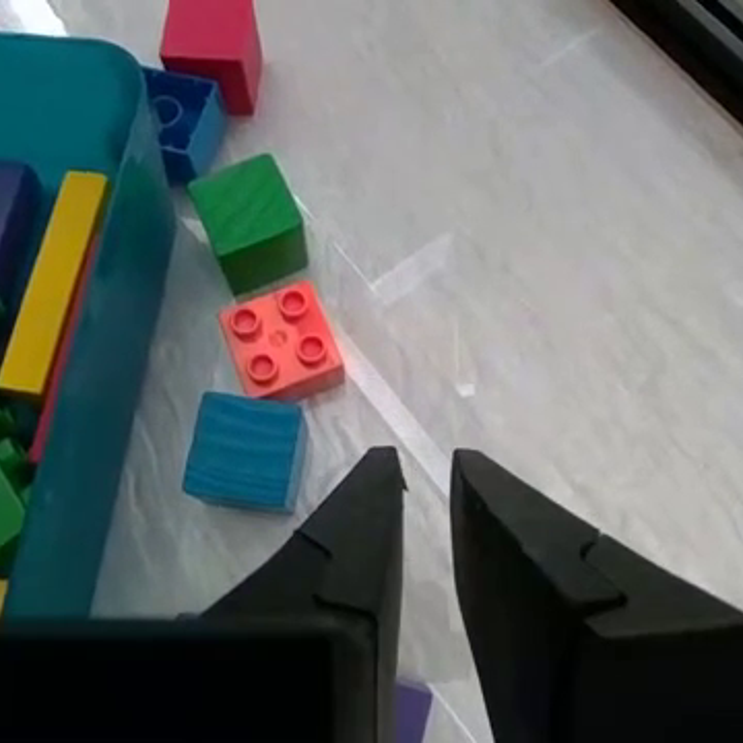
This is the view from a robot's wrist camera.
Operator: Is the blue block at (x=182, y=114) still farther away than 8.1 cm along the line the tool tip is pointing?
Robot: yes
Operator: How much higher or lower than the tool line is the red cube at (x=207, y=42), as seen by the wrist camera (cm)?
Robot: up by 8.2 cm
Operator: Give the straight-line distance between the blue cube at (x=242, y=448) and the tool tip. In cm, please.
Robot: 9.3 cm
Operator: Estimate how much forward motion is left before the fingertips come level with the green cube at (x=248, y=217). In cm, please.
Robot: 12.4 cm
Operator: Would a 17 cm advance of the TCP along its approach vector fall short of the orange-red square block at (x=283, y=345)?
Robot: no
